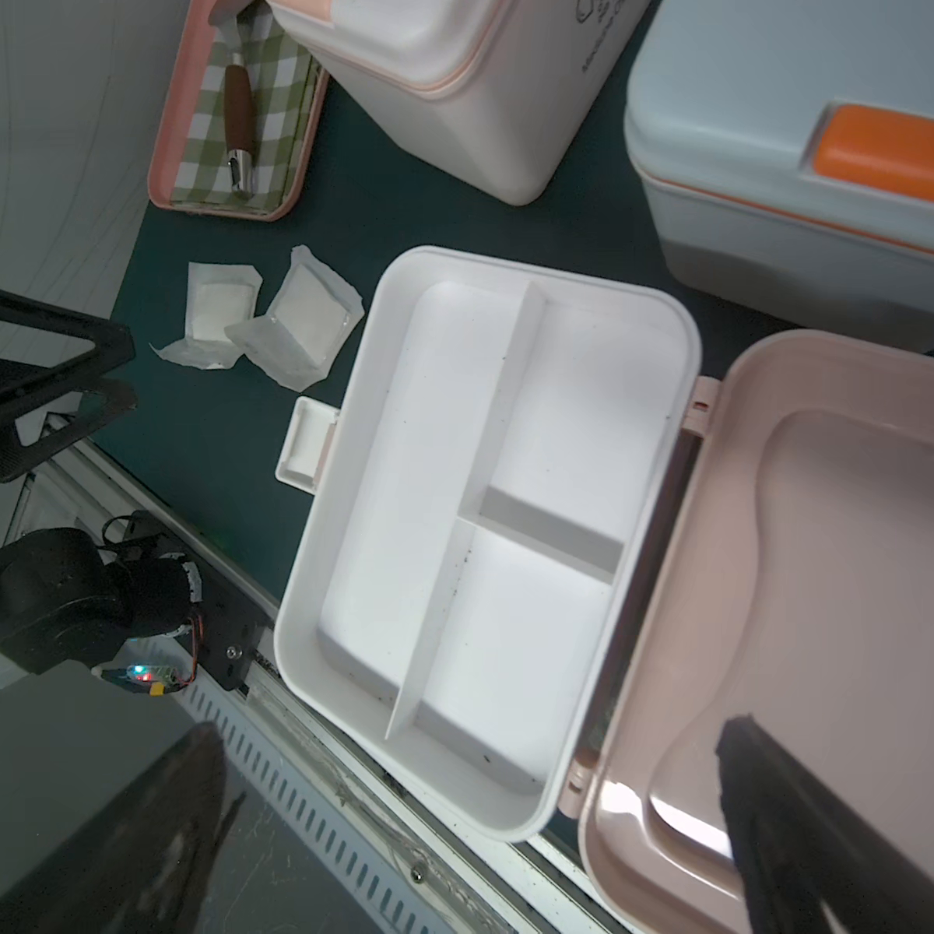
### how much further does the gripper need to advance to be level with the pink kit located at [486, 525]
approximately 14.7 cm

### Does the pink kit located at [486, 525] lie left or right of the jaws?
right

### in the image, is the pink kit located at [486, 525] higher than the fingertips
yes

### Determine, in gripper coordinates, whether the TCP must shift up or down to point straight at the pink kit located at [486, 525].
down

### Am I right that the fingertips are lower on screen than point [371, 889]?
no

